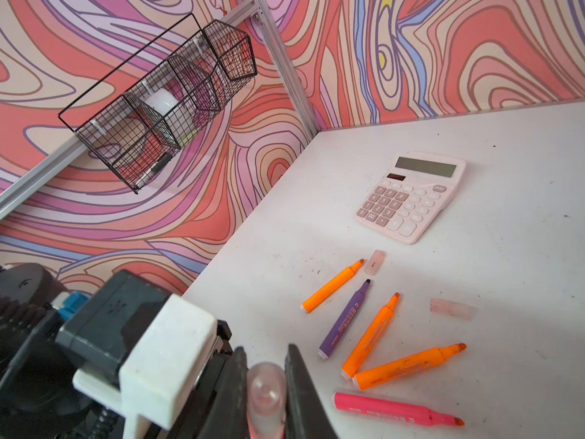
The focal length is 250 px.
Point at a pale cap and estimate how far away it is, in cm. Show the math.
Location: (266, 395)
Opposite edges: (247, 400), (285, 401)
Span in pixels = sqrt((285 - 247)^2 + (401 - 400)^2) = 38 px
Actual span ≈ 1.0 cm
Depth = focal length * actual span / span in pixels = 250 * 1.0 / 38 = 6.6 cm
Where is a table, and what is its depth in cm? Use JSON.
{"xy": [534, 190], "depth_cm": 32.5}
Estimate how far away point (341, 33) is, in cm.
58.3
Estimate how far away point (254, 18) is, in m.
0.663
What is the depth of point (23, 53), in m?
0.439
